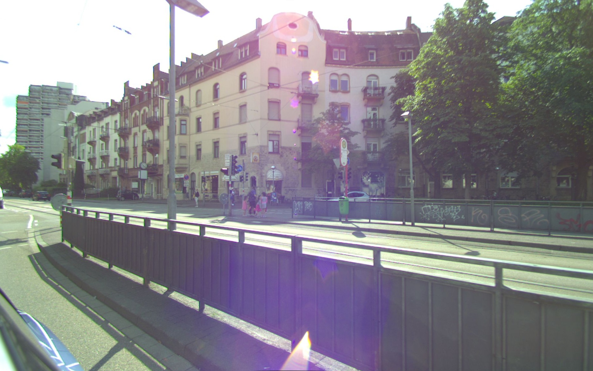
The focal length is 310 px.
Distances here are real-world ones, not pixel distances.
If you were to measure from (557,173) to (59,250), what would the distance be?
39.1 m

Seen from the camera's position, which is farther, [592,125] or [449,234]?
[592,125]

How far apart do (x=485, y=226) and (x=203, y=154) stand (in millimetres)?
34026

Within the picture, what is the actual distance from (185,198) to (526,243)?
3995 centimetres

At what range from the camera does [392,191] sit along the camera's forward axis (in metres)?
34.2

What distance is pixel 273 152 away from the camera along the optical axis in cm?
3274

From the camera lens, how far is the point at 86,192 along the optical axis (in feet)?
198

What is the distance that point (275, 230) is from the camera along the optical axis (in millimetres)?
11463

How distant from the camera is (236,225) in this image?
13.1 metres

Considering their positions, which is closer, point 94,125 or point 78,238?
point 78,238

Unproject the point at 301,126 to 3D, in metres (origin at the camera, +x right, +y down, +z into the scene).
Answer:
(1.05, -6.16, 33.61)

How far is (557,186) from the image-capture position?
3035 centimetres

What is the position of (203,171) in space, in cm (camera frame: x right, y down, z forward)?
(-1112, -163, 3868)

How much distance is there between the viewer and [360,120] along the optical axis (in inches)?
1351

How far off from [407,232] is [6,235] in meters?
13.6

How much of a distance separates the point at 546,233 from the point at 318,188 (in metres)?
25.0

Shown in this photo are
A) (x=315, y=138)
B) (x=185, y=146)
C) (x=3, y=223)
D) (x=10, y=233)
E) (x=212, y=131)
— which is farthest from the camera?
(x=185, y=146)

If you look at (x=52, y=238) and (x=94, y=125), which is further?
(x=94, y=125)

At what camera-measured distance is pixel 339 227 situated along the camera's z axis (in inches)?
448

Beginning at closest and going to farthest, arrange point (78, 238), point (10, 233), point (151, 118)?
point (78, 238)
point (10, 233)
point (151, 118)

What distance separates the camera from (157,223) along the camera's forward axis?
541 inches

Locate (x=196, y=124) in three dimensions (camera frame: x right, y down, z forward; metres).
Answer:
(-12.39, -7.57, 40.24)

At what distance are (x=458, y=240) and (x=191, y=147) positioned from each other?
122 feet
